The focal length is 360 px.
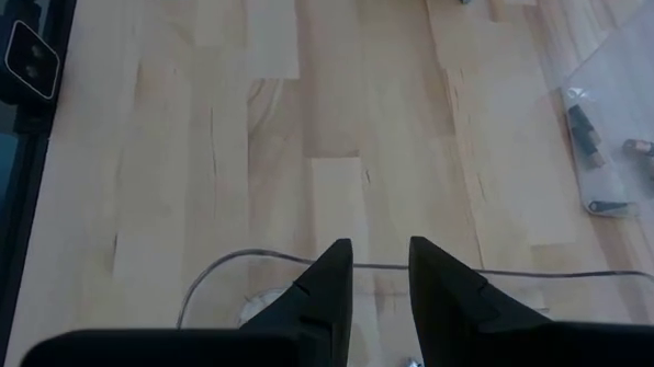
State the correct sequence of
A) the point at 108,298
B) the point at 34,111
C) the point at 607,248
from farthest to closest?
the point at 607,248, the point at 34,111, the point at 108,298

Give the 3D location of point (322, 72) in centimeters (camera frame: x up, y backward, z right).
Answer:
(10.0, -32.5, -0.4)

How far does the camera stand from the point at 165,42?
318 mm

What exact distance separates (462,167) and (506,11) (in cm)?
20.3

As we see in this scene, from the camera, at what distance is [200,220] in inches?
10.48

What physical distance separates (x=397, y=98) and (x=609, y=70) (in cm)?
19.4

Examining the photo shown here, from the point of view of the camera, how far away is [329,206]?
28.1 cm

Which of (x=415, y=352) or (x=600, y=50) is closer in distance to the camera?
(x=415, y=352)

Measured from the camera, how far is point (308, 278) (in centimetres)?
7.7

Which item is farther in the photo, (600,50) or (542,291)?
(600,50)

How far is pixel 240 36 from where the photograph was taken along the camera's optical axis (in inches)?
12.95

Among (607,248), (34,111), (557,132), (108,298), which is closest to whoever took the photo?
(108,298)

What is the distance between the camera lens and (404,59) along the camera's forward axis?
0.34 metres

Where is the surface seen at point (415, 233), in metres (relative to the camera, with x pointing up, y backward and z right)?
(-0.040, -0.281, 0.070)

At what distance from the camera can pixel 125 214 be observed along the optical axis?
0.26 m

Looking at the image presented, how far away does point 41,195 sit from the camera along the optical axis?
261 mm

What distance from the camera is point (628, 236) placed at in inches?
11.90

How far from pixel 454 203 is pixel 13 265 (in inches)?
12.68

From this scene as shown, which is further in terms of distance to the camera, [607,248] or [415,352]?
[607,248]

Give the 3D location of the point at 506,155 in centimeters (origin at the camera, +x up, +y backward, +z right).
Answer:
(2.6, -31.7, 16.3)

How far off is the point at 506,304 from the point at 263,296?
212mm

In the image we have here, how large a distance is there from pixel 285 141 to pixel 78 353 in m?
0.27

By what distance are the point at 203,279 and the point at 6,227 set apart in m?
0.14
